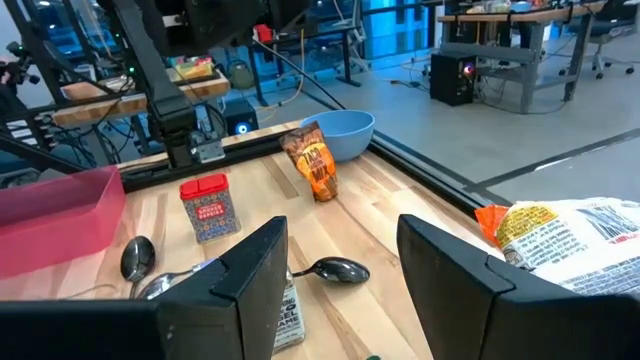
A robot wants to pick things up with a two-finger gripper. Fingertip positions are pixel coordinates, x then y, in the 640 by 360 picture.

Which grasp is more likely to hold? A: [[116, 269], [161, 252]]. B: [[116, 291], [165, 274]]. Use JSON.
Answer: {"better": "A", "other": "misses"}

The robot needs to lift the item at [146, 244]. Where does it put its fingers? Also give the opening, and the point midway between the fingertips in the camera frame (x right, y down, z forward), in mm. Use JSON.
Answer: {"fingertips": [[117, 265], [161, 260]], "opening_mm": 62, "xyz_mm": [-243, 116, 438]}

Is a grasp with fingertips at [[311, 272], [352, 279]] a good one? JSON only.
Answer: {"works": false, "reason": "too_narrow"}

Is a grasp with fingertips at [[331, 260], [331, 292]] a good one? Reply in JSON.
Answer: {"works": true}

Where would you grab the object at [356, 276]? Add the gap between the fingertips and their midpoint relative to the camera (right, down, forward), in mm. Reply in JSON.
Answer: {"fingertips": [[335, 254], [335, 300]], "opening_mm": 72, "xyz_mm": [20, 114, 378]}

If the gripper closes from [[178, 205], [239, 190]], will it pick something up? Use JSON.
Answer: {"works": true}

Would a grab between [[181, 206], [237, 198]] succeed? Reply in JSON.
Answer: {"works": true}

